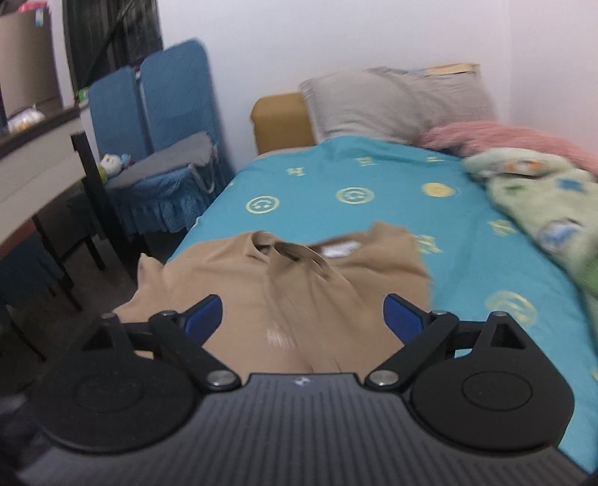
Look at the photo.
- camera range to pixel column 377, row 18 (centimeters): 80
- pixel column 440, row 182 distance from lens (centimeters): 62
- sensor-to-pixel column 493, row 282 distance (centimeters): 35
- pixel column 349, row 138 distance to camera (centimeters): 79
